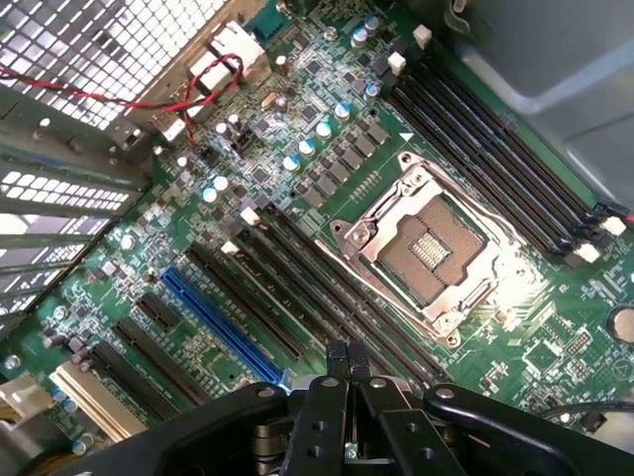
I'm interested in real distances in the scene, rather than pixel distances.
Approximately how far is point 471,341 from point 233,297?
0.140 m

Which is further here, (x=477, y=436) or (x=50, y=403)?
(x=50, y=403)

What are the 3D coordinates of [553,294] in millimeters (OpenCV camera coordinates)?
(138, 30, 225)

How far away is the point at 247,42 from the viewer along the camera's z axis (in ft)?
0.646

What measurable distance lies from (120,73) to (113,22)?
0.028 metres

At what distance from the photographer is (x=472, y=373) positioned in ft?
0.744

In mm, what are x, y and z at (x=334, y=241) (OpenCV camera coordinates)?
(10, -1, 227)

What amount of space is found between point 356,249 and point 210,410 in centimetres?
14.4

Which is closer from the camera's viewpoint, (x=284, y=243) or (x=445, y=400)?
(x=445, y=400)

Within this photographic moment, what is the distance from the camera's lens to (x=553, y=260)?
219 millimetres

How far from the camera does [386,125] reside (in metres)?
0.226

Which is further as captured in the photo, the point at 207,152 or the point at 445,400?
the point at 207,152

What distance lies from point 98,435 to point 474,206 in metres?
0.259

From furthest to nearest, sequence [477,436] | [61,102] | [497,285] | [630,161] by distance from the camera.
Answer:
[497,285]
[630,161]
[61,102]
[477,436]

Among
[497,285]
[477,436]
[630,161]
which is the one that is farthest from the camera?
[497,285]

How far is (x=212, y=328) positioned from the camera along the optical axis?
0.719 feet

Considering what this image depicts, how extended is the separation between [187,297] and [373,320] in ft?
0.351

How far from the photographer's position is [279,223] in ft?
0.728

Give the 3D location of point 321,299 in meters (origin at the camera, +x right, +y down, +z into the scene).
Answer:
(0.003, 0.033, 0.226)

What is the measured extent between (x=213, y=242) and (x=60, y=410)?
13.6 centimetres

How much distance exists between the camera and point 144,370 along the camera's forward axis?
0.230 m

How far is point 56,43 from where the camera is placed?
13.3cm

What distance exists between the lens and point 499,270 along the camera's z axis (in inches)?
8.73
